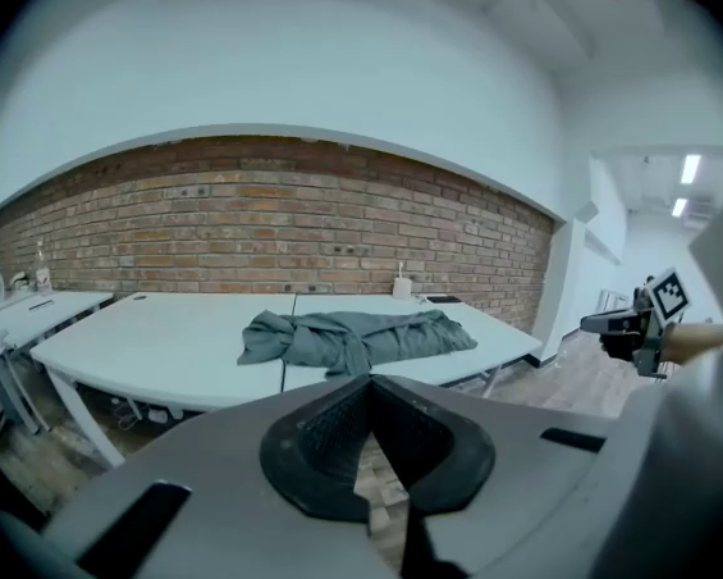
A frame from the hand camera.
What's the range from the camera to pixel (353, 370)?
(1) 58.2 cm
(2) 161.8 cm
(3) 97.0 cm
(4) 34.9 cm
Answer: (4)
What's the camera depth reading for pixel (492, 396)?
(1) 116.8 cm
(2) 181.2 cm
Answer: (1)
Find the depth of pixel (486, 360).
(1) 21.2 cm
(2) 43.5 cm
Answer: (2)
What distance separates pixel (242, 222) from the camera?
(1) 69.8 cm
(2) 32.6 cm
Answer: (1)
